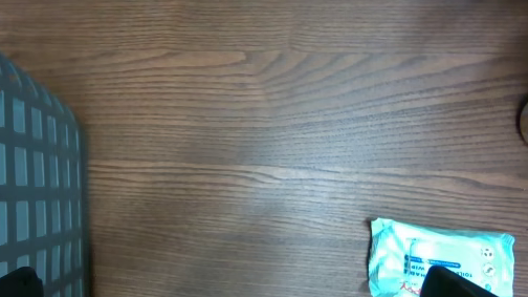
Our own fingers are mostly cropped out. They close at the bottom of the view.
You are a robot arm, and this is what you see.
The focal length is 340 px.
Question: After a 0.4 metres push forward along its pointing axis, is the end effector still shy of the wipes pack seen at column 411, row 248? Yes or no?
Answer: No

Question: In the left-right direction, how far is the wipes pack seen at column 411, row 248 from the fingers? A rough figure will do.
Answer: 18 centimetres right

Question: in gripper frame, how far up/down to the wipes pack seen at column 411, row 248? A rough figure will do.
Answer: 13 centimetres down

